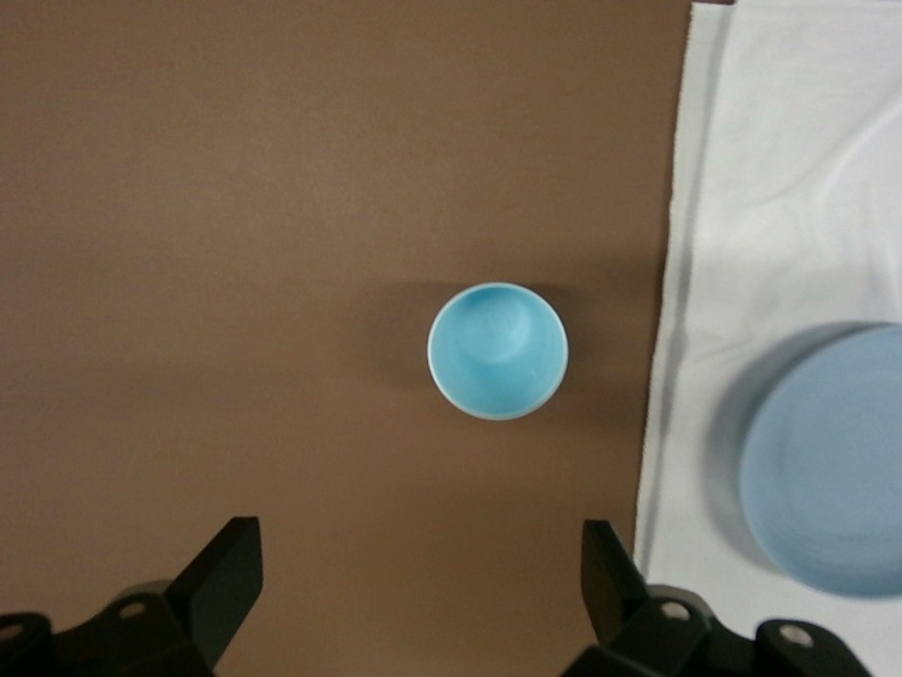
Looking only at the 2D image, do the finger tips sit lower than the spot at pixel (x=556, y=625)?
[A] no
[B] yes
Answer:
A
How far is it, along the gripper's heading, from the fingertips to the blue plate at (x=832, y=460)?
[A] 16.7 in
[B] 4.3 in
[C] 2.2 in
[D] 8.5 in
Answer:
D
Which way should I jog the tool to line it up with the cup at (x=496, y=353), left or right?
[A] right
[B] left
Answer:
A
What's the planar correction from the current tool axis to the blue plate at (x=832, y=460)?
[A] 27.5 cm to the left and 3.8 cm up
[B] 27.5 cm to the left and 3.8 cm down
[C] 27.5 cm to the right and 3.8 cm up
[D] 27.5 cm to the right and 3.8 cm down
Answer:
D
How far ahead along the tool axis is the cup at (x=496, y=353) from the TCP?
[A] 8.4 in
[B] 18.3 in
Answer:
A
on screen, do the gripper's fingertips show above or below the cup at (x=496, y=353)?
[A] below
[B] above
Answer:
A
